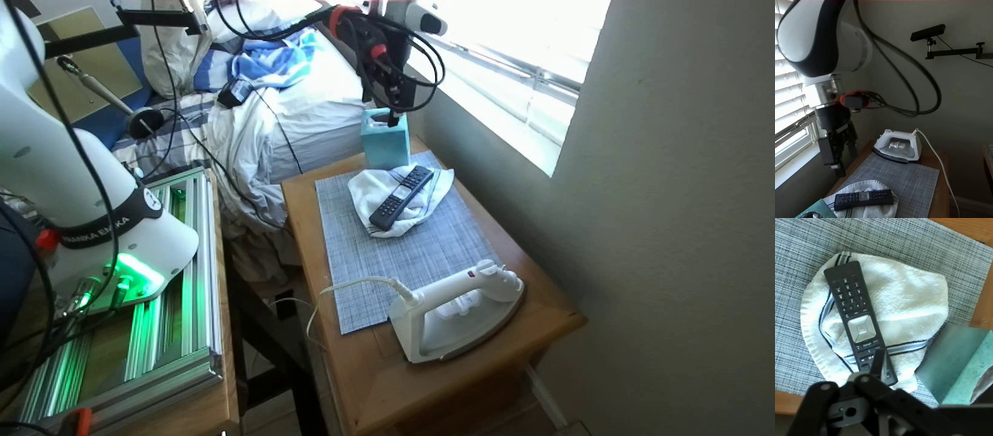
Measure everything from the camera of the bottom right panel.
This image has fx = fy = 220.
Q: Compute the norm of the vector from the folded white towel located at [909, 290] to the teal box located at [951, 363].
Options: 30.7 centimeters | 19.6 centimeters | 12.5 centimeters | 8.0 centimeters
A: 12.5 centimeters
Q: What's the distance to the folded white towel located at [909, 290] from the camera position?
Options: 33.2 centimeters | 16.9 centimeters
A: 33.2 centimeters
Q: Report the depth value at the teal box located at [951, 363].
Options: 17.8 centimeters | 27.6 centimeters | 11.5 centimeters
A: 27.6 centimeters
Q: How far from the camera would you say the black remote located at [850, 293] is?
Options: 60.9 centimeters | 8.4 centimeters | 31.5 centimeters | 16.2 centimeters
A: 31.5 centimeters
